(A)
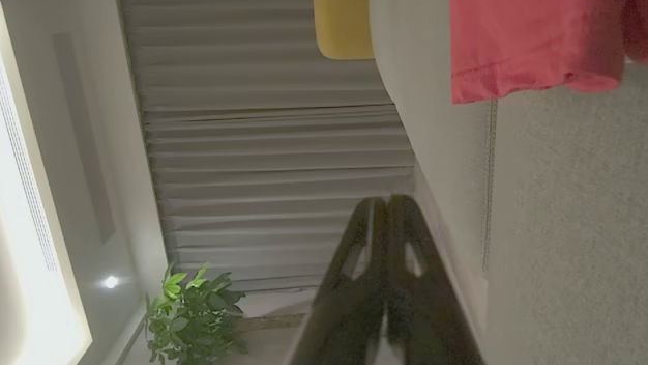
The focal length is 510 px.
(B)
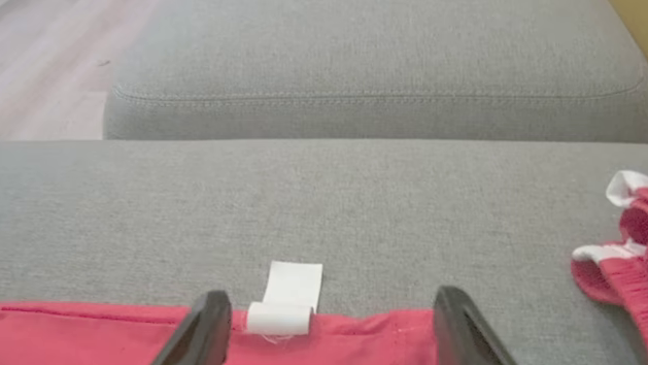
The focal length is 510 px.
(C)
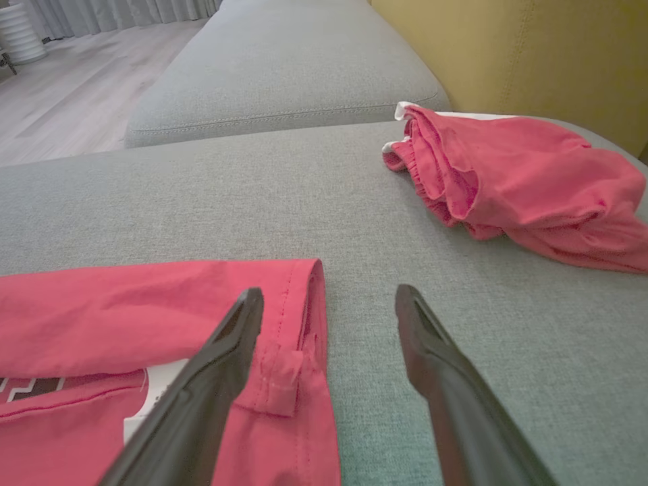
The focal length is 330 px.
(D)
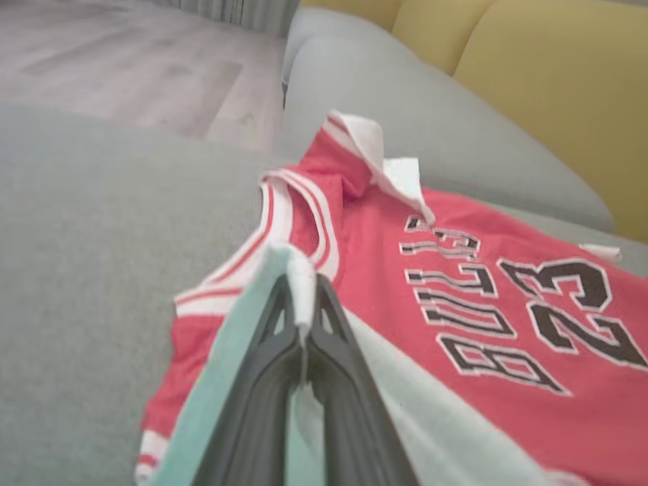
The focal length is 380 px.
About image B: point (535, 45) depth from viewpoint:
0.50m
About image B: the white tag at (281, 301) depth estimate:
0.23m
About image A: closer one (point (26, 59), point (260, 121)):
Point (26, 59)
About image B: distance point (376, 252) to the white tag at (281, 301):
0.06m
